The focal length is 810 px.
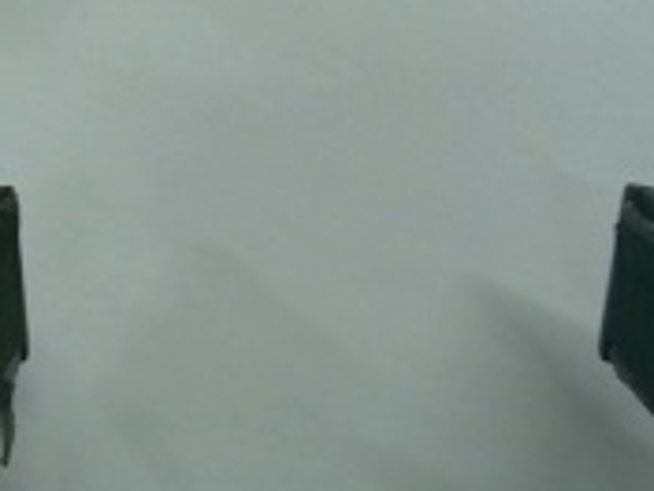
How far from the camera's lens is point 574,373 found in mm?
119

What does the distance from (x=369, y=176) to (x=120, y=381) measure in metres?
0.050

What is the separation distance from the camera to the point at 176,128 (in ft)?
0.435

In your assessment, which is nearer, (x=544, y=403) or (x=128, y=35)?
(x=544, y=403)

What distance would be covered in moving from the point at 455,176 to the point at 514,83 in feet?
0.070

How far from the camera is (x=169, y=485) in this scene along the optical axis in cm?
10.8

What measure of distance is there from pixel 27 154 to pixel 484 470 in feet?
0.280

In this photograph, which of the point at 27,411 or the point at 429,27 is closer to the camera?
the point at 27,411

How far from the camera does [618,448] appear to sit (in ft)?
0.379

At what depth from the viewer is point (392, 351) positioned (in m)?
0.118

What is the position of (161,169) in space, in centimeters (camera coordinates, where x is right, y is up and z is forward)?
(-2.7, 1.2, 12.9)

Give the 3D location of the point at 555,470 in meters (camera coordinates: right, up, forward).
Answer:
(0.030, -0.030, 0.113)

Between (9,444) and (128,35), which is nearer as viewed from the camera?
(9,444)

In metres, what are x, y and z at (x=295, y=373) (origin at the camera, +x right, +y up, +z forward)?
(-0.005, -0.018, 0.116)

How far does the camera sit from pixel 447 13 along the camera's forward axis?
145mm

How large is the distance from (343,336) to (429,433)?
1.8cm

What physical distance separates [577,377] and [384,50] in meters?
0.062

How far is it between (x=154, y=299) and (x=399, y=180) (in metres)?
0.043

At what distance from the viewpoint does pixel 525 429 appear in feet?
0.377

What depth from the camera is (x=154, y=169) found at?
12.9 centimetres

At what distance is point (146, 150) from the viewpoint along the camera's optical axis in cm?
13.0
